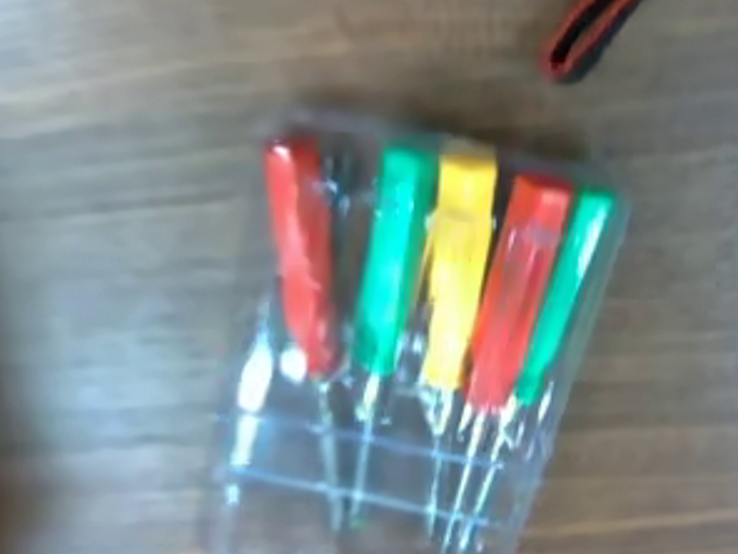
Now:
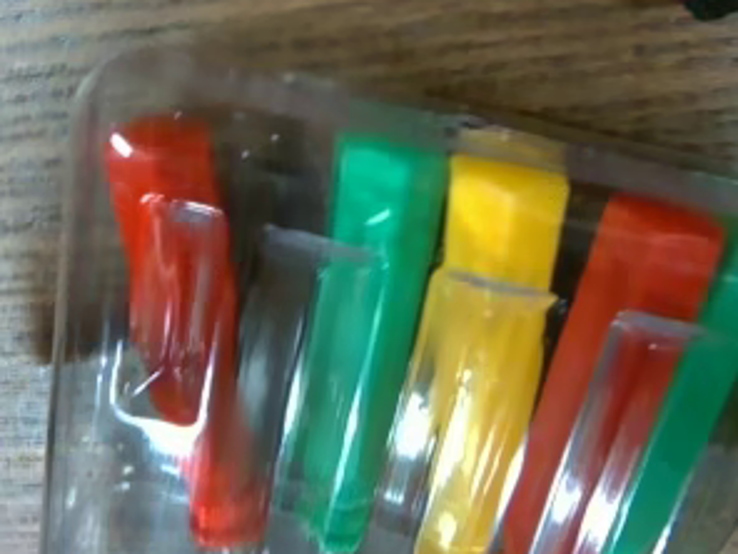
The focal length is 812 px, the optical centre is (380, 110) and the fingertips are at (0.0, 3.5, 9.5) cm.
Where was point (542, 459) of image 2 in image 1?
[489, 312]
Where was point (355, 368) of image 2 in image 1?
[393, 266]
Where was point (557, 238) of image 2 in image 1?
[493, 193]
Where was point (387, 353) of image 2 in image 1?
[410, 258]
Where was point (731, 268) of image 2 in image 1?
[579, 207]
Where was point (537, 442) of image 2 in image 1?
[486, 303]
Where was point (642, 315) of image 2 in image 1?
[535, 232]
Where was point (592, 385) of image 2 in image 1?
[513, 268]
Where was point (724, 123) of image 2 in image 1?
[579, 137]
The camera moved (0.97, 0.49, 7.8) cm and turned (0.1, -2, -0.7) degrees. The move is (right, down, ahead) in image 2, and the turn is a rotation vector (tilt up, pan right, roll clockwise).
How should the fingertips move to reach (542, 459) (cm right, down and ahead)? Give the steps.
In image 1: (489, 312)
Lens distortion: small
With the camera's turn undone = (489, 312) rotated by (-0.1, 2, 0.7) degrees = (516, 316)
Shift in y = 316 − 459 = -143 px
Pixels from centre = 316 − 110 = 206 px
Depth = (focal length × move down − pixels from centre × move ahead) / shift = (812 × 0.49 − 206 × 7.8) / (-143) = (397.88 − 1606.8) / (-143) = -1208.92 / (-143) = 8.5 cm
Right of the camera = (x − centre x) × depth / focal length = (542 − 380) × 8.5 / 812 = 1.7 cm
Down from the camera = (y − centre y) × depth / focal length = (459 − 110) × 8.5 / 812 = 3.7 cm
Offset = (right, down, depth) − fingertips = (1.7, 3.7, 8.5) − (0.0, 3.5, 9.5) = (1.7, 0.2, -1.0) cm
Would the fingertips close on that exact spot? yes
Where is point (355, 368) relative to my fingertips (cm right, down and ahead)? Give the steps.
In image 1: (393, 266)
Lens distortion: small
With the camera's turn undone = (393, 266) rotated by (-0.1, 2, 0.7) degrees = (419, 268)
Shift in y = 268 − 368 = -100 px
Pixels from centre = 268 − 110 = 158 px
Depth = (focal length × move down − pixels from centre × move ahead) / shift = (812 × 0.49 − 158 × 7.8) / (-100) = (397.88 − 1232.4) / (-100) = -834.52 / (-100) = 8.3 cm
Right of the camera = (x − centre x) × depth / focal length = (355 − 380) × 8.3 / 812 = -0.3 cm
Down from the camera = (y − centre y) × depth / focal length = (368 − 110) × 8.3 / 812 = 2.6 cm
Offset = (right, down, depth) − fingertips = (-0.3, 2.6, 8.3) − (0.0, 3.5, 9.5) = (-0.3, -0.9, -1.2) cm
Would the fingertips close on that exact spot? maybe
